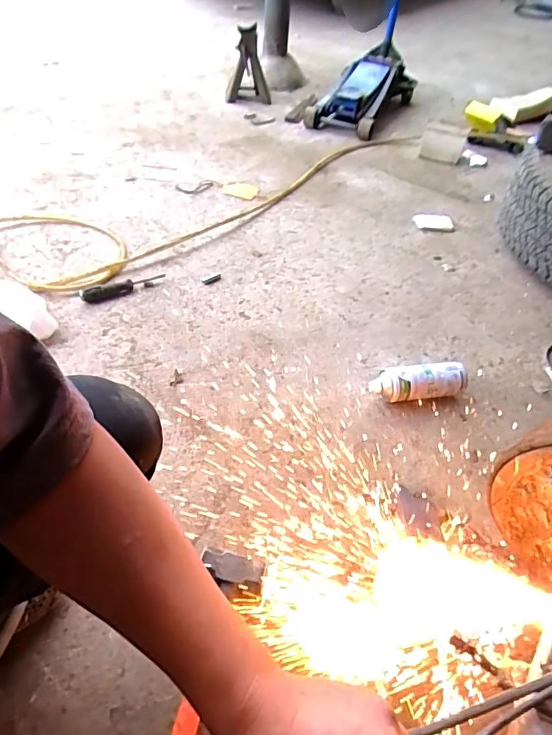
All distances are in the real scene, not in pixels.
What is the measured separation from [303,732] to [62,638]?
0.465m

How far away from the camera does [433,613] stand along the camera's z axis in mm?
623

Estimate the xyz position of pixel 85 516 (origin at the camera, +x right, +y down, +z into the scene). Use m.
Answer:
(-0.116, 0.091, 0.282)

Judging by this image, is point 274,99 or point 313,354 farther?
point 274,99

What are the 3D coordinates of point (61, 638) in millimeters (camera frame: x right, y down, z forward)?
(-278, 352, 604)

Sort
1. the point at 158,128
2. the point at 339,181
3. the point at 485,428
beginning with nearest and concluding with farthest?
the point at 485,428 < the point at 339,181 < the point at 158,128

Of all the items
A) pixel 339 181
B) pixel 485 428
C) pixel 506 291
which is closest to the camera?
pixel 485 428

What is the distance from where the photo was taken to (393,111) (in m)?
1.820

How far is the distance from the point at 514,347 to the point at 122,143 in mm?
1344

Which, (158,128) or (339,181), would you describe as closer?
(339,181)

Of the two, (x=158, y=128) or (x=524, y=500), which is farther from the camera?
(x=158, y=128)

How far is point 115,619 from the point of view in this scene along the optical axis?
298mm

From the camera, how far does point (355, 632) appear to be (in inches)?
24.76

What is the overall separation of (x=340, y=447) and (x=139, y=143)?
129.9cm

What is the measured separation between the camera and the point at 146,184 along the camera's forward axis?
1.363 meters

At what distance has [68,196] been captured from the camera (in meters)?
1.321

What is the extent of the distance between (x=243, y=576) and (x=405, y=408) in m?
0.430

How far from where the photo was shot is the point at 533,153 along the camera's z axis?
1121mm

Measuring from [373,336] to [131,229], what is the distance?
27.71 inches

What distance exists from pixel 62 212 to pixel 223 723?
4.281ft

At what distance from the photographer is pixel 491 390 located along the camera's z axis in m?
0.927

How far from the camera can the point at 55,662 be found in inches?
23.15

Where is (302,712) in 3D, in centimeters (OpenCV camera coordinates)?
(1.6, 21.0, 28.3)
